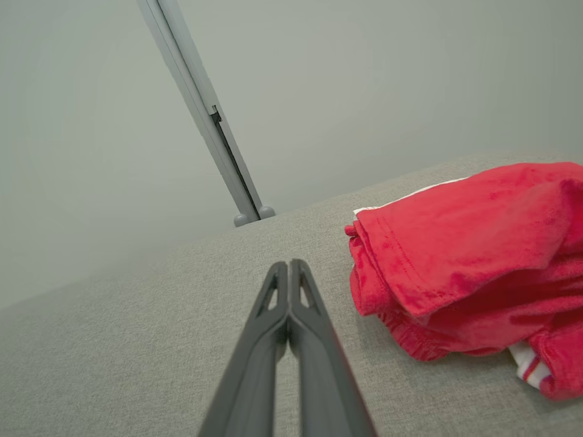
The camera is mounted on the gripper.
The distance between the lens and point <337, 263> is 295 mm.
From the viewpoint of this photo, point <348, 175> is 762 mm away.
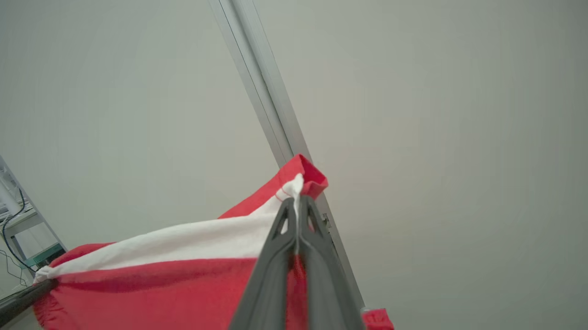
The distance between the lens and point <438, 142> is 384 mm.
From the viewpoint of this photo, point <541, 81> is 316 mm away.
